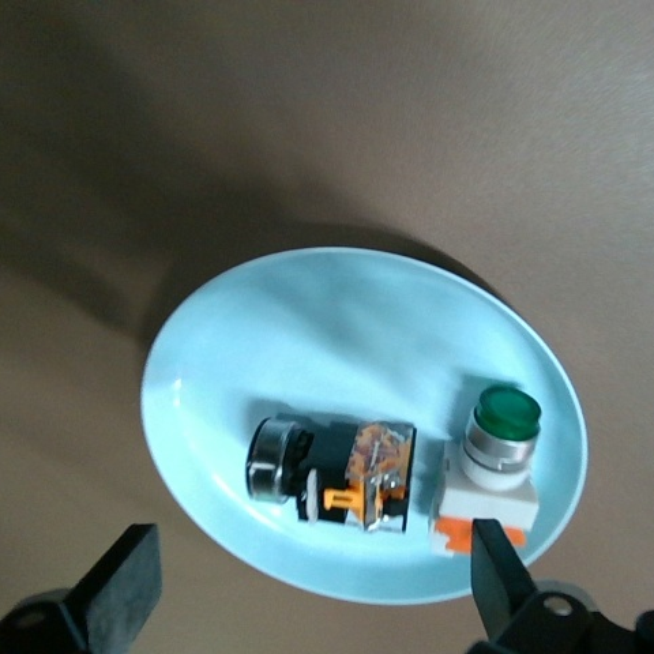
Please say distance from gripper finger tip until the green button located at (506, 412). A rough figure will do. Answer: 0.08 m.
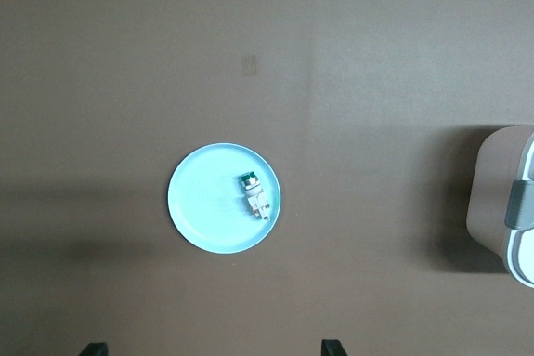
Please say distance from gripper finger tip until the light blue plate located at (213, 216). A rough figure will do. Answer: 0.45 m.
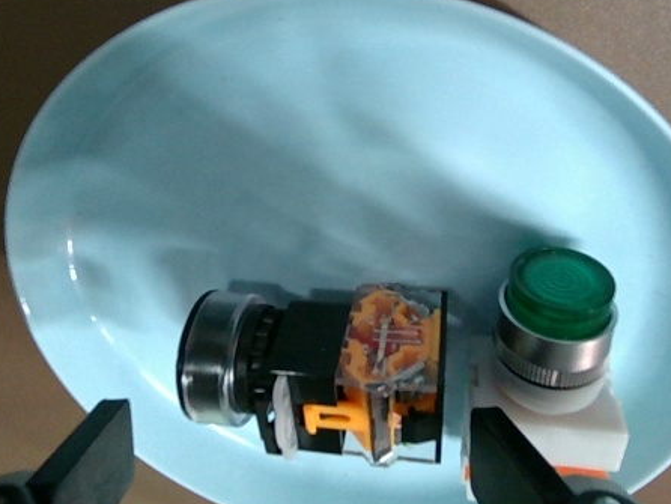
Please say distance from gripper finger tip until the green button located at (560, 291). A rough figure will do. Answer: 0.08 m.
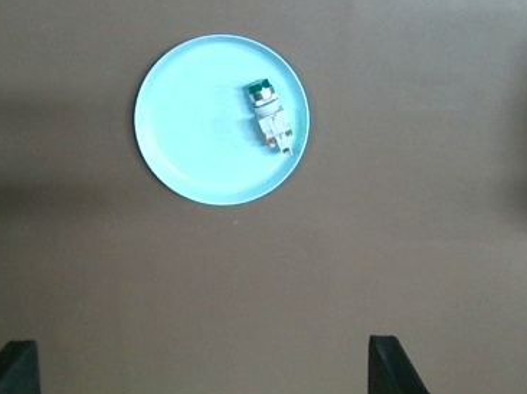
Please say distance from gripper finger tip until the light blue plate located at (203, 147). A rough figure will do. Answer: 0.45 m.
